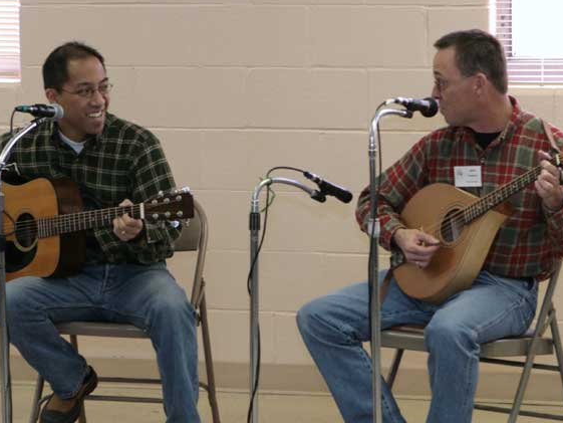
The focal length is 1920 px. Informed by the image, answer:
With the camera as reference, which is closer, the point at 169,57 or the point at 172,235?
the point at 172,235

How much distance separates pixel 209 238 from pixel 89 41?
0.84 metres

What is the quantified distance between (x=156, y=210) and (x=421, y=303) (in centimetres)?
78

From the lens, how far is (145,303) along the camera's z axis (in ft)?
17.8

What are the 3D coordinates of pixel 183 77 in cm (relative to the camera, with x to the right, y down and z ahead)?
(-35, -48, 690)

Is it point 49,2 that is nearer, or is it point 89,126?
point 89,126

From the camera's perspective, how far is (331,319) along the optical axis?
527 centimetres

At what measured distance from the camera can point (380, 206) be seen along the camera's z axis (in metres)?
5.45

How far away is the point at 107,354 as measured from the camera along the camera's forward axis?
7.14 metres

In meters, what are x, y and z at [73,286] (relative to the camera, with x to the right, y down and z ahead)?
(-0.61, 0.22, 5.59)

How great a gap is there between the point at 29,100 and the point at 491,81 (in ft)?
7.74

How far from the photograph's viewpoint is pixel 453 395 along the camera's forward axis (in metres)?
4.84

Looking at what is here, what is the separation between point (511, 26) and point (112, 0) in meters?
1.43

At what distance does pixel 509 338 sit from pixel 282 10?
2039 mm

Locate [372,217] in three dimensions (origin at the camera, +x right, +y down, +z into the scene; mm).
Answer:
(203, 13, 4263)

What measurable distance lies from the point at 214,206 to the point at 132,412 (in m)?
0.82

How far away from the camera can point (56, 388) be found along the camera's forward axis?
5.62 m

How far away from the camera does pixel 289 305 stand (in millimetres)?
6944

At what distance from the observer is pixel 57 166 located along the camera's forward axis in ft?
18.9

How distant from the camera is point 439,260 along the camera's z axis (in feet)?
16.9
